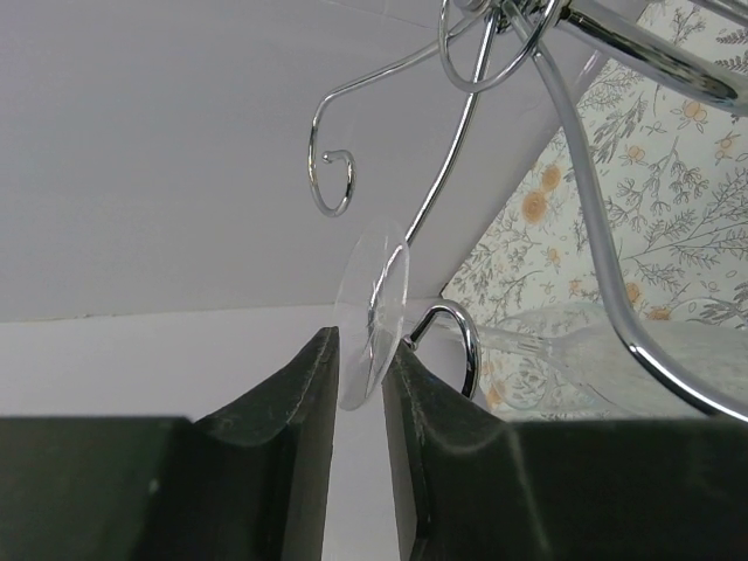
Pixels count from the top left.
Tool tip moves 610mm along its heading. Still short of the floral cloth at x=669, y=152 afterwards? no
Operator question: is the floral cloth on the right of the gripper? yes
